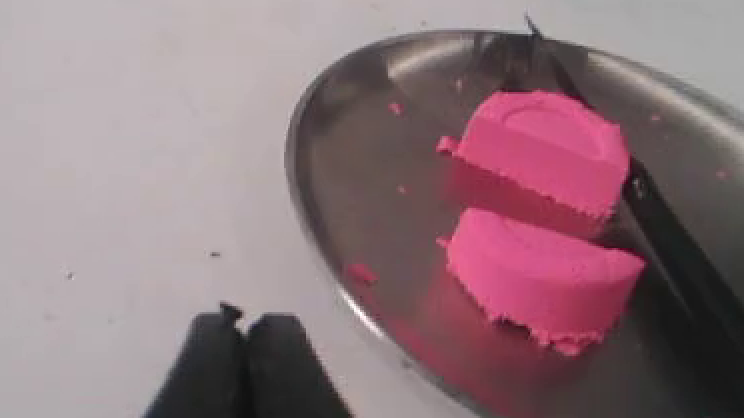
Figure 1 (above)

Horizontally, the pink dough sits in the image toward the right.
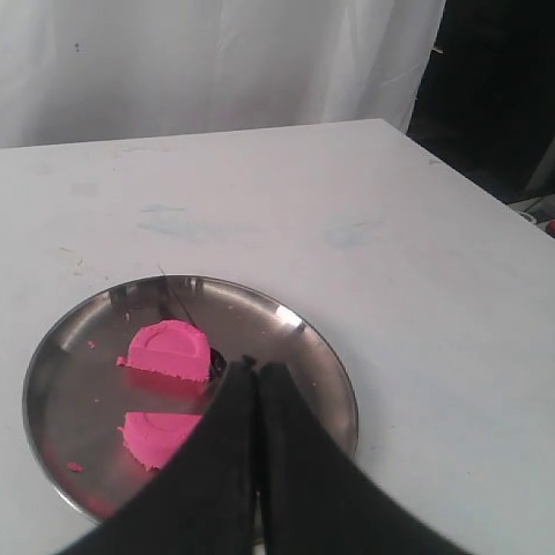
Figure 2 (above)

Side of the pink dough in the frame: left.
